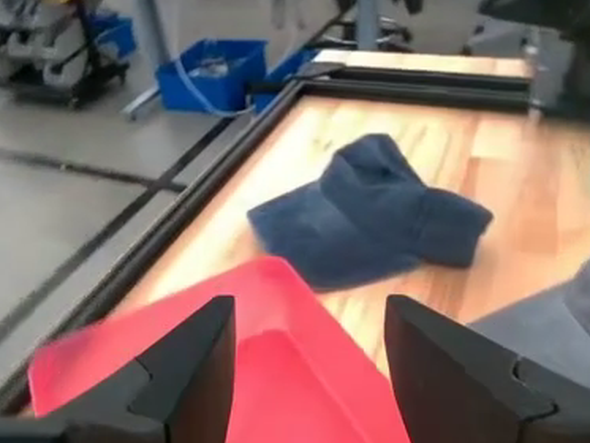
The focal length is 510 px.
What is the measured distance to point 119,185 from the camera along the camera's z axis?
2.217 metres

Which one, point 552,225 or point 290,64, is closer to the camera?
point 552,225

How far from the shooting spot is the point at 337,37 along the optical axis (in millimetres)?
2939

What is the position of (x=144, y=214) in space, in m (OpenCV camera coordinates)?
(-0.608, -0.029, 2.037)

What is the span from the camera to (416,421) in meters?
0.090

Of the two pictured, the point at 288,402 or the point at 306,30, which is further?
the point at 306,30

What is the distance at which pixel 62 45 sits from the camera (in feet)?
8.841

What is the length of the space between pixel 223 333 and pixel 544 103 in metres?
0.657

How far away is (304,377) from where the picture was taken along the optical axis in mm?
375

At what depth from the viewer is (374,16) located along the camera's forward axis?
260.1 cm

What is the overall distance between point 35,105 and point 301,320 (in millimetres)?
3148

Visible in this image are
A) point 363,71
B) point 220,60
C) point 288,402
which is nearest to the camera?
point 288,402

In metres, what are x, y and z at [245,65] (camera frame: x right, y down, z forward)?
(-0.262, -0.817, 2.697)

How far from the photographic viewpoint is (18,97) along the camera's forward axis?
312.0cm

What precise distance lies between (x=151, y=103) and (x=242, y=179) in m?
2.452

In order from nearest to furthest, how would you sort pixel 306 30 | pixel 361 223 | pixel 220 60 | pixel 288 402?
pixel 288 402
pixel 361 223
pixel 220 60
pixel 306 30

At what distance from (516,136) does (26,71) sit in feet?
10.108

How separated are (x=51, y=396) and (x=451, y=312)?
29.9 cm

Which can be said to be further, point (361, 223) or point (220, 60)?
point (220, 60)

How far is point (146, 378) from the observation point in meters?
0.068

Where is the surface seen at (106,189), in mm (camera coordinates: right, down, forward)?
(-830, -143, 2212)

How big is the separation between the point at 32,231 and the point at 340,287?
6.216ft

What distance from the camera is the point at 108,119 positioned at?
2.773m
